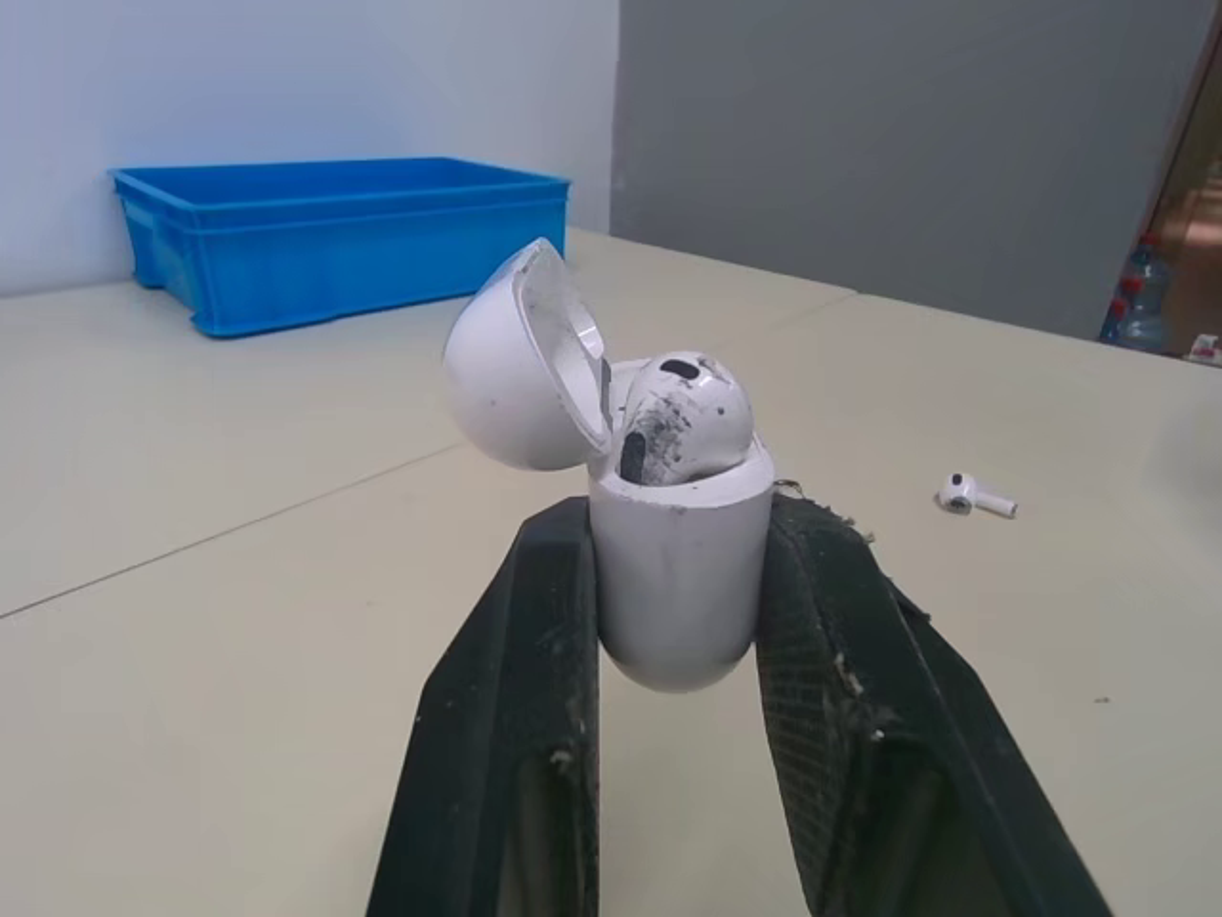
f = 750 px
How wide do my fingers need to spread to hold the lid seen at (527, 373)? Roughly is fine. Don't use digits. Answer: two centimetres
